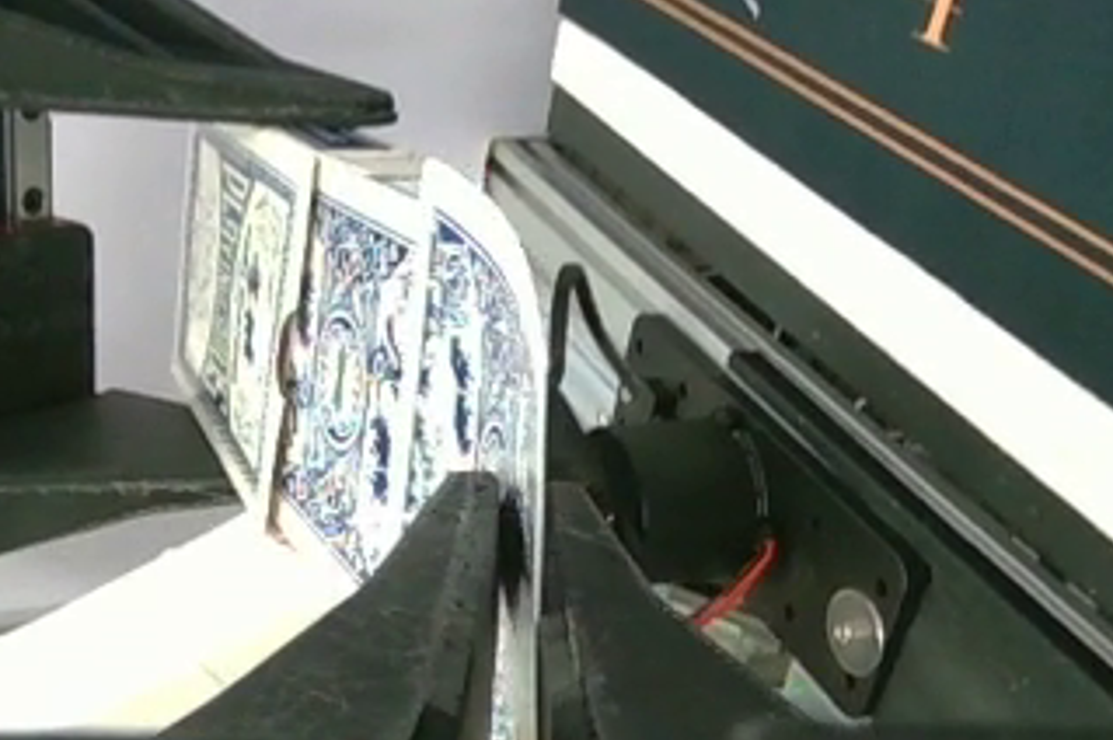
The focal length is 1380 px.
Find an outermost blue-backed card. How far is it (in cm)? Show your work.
Position in the image: (343, 479)
Opposite edges: (336, 561), (369, 179)
Span in pixels = √((369 − 336)² + (561 − 179)²) = 383 px
True span ≈ 5.7 cm
Depth = focal length × true span ÷ span in pixels = 1380 × 5.7 ÷ 383 = 20.5 cm
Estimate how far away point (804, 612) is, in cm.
50.8
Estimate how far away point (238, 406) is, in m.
0.252
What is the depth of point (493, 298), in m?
0.159
